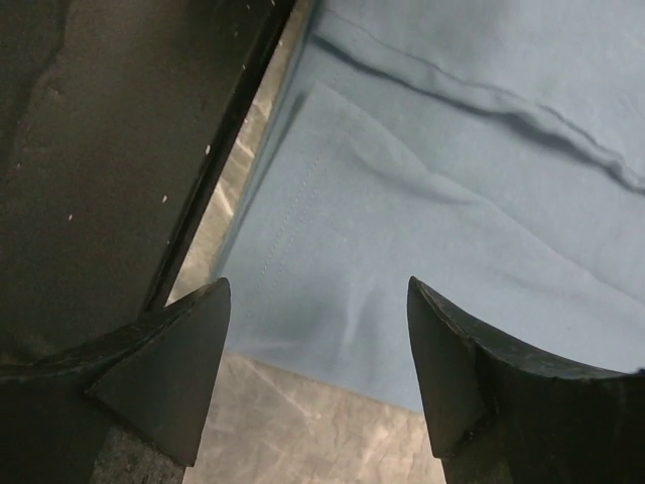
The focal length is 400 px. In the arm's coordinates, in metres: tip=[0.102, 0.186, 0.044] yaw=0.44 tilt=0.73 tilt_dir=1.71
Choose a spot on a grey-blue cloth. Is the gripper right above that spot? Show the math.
Grey-blue cloth: pixel (386, 184)
Going straight down, the gripper lands at: (299, 264)
Gap right in the picture ≈ 0.042 m
Gap up in the picture ≈ 0.037 m
Picture right, in the arm's axes = (cos(yaw), sin(yaw)) = (cos(0.44), sin(0.44)) = (0.905, 0.426)
Picture up, in the arm's axes = (-sin(yaw), cos(yaw)) = (-0.426, 0.905)
Move = gap right * picture right + gap up * picture up = 0.042 * (0.905, 0.426) + 0.037 * (-0.426, 0.905) = (0.022, 0.051) m
New position = tip + move = (0.102, 0.186) + (0.022, 0.051) = (0.124, 0.237) m
Distance to move = sqrt(0.022^2 + 0.051^2) = 0.056 m
Lined up (within 0.02 m)? 0.056 >= 0.02, so no
